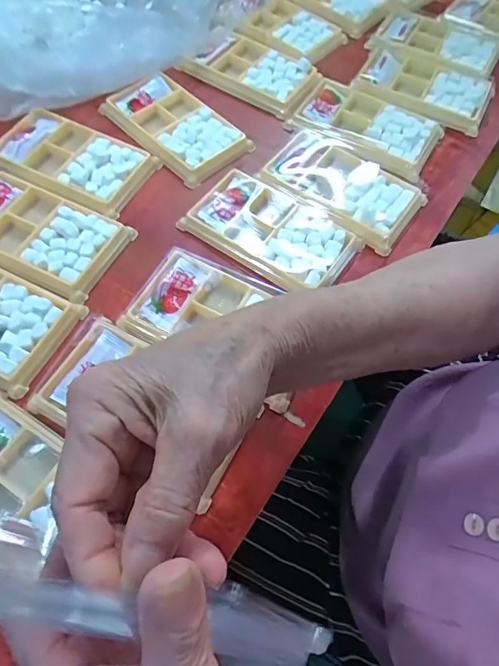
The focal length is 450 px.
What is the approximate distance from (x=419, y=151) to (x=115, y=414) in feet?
1.257

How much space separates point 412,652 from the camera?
0.264 meters

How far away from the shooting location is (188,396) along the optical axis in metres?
0.164

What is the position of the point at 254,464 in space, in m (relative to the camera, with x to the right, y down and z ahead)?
(0.004, 0.088, 0.300)

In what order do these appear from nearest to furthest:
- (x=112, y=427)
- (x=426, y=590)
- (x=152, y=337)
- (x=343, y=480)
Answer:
1. (x=112, y=427)
2. (x=426, y=590)
3. (x=152, y=337)
4. (x=343, y=480)

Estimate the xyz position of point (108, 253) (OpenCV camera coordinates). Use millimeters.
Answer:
(-112, -63, 355)

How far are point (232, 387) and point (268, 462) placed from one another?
14.5cm

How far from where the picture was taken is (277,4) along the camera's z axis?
522 millimetres

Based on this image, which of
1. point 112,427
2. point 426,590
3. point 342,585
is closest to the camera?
point 112,427

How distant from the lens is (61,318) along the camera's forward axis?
32.7 centimetres

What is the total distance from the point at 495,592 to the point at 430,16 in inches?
22.92

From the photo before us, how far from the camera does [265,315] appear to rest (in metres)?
0.201

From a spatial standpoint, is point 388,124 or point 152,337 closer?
point 152,337

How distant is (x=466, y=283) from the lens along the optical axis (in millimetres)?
248

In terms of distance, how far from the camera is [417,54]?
490 millimetres

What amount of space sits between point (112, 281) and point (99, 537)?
0.232m

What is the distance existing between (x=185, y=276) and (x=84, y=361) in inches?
3.84

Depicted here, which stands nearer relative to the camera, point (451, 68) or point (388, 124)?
point (388, 124)

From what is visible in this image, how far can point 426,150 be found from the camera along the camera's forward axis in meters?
0.421

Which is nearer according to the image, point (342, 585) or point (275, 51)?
point (342, 585)

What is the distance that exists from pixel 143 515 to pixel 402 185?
0.357m

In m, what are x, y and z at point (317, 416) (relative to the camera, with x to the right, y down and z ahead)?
(0.046, 0.057, 0.306)

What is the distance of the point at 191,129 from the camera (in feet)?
1.375
